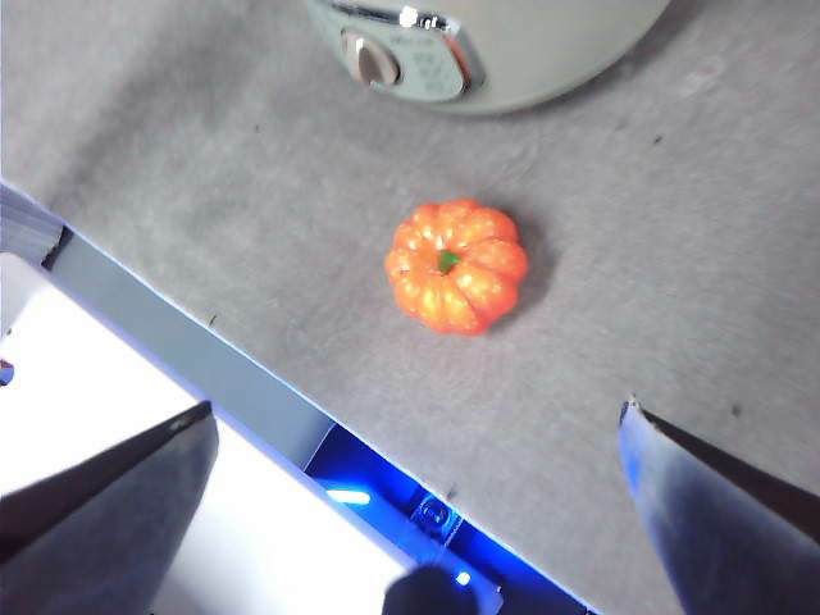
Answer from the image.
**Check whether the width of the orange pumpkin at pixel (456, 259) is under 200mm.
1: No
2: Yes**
2

